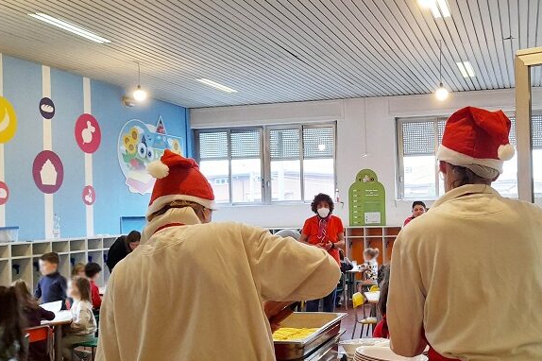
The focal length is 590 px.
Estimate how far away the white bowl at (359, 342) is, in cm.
241.8
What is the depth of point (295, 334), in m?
2.35
